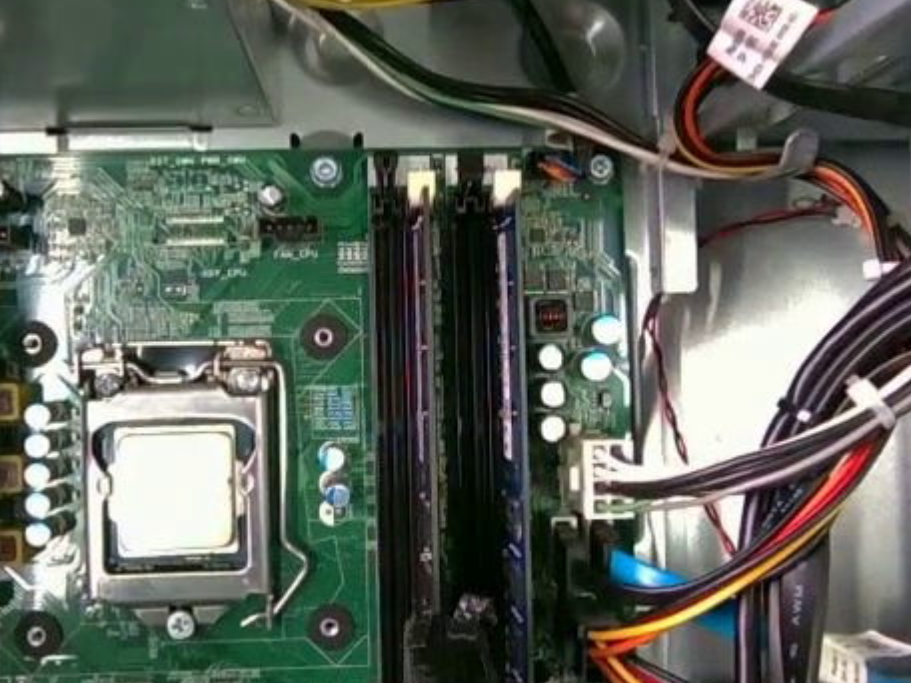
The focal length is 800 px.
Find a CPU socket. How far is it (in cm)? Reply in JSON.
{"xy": [180, 496], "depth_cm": 19.9}
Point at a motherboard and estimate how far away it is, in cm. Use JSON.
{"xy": [140, 436], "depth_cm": 19.8}
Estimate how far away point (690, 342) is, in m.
0.226
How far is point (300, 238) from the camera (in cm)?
20.5
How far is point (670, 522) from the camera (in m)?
0.218
